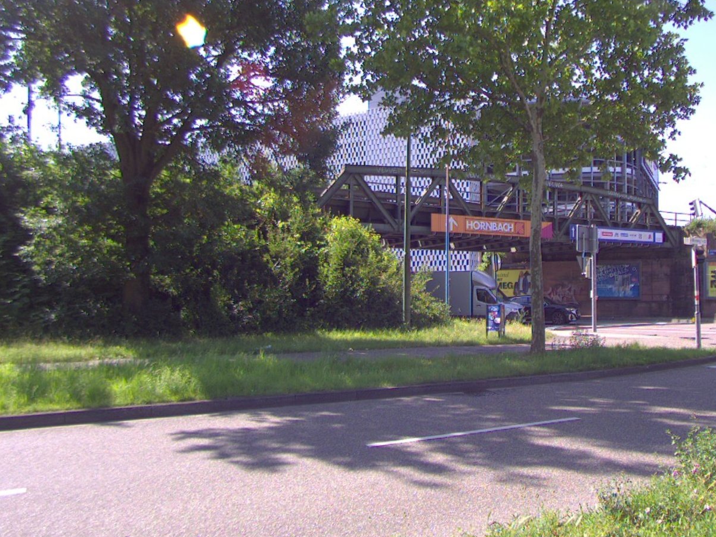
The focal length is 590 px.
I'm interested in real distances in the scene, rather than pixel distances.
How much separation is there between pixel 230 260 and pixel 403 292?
22.1ft

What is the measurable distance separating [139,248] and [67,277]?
2.10 meters

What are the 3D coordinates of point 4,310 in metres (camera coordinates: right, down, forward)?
(-10.30, 1.22, 18.55)

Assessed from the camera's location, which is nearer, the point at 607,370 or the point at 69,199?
the point at 607,370

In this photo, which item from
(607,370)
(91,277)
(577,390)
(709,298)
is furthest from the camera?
(709,298)

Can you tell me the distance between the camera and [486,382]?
10.4 meters

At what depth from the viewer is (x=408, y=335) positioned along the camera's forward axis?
1815 cm

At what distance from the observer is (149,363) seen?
1125 cm

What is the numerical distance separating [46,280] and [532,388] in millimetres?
16968

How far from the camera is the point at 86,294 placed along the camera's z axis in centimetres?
2010

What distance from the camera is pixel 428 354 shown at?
1396 cm

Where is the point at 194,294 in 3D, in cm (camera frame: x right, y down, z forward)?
(-562, 86, 2117)

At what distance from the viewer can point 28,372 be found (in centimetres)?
1014

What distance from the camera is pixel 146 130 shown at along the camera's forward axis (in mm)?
20099

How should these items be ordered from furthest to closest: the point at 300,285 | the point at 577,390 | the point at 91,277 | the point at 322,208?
the point at 322,208
the point at 300,285
the point at 91,277
the point at 577,390

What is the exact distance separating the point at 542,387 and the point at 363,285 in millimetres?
13148

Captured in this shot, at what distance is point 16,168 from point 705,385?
22650 millimetres

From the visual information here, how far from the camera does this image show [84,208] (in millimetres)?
17522

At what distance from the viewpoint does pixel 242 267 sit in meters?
22.8

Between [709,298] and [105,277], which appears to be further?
[709,298]

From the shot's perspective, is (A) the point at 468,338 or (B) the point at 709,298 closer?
(A) the point at 468,338

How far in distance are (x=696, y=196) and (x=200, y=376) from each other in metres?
28.0

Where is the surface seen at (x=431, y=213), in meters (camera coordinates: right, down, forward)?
(4.33, -3.07, 34.01)
